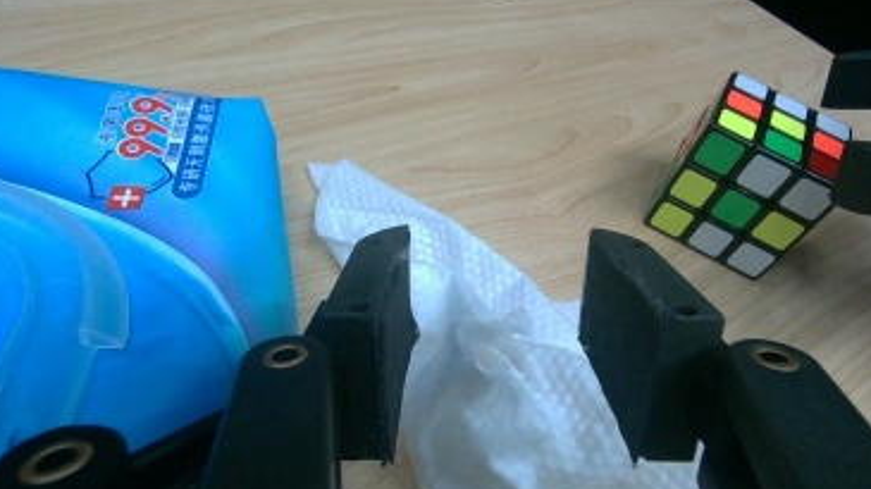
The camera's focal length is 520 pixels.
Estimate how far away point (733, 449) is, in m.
0.07
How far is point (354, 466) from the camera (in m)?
0.15
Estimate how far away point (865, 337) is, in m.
0.22
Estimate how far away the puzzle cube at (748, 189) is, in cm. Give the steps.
Physical size ≈ 7.5 cm
Opposite edges: (714, 256), (796, 100)
Apparent size = √((796 − 714)² + (256 − 100)²) = 176 px
Depth = focal length × physical size / apparent size = 520 × 7.5 / 176 = 22.2 cm
